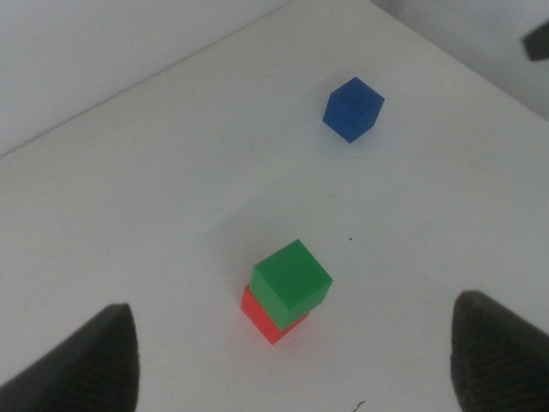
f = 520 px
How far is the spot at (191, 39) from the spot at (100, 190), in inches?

9.8

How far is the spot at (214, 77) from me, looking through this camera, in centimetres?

75.7

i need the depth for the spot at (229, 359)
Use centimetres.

50.8

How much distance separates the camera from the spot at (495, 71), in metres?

0.896

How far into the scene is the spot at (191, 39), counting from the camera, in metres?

0.715

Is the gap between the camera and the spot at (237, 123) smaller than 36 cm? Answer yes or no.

no

